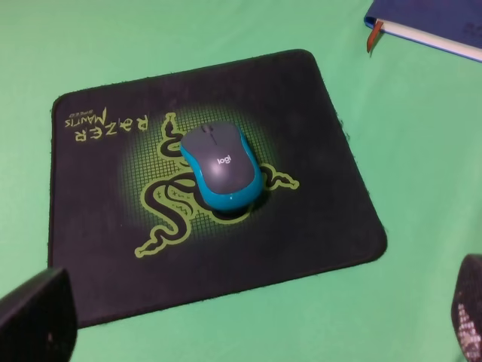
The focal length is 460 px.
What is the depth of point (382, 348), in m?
0.32
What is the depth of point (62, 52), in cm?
50.0
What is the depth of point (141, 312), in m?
0.34
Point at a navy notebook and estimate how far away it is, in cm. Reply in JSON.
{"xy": [447, 26], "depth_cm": 45.6}
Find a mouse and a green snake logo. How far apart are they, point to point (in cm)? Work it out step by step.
Mouse: pixel (216, 151), depth ≈ 37.1 cm
Green snake logo: pixel (171, 196), depth ≈ 39.1 cm
Gap across the image ≈ 5.5 cm
Depth gap = 39.1 − 37.1 = 2.0 cm
Straight-line distance = √(gap across the image² + depth gap²) = √(5.5² + 2.0²) = 5.9 cm
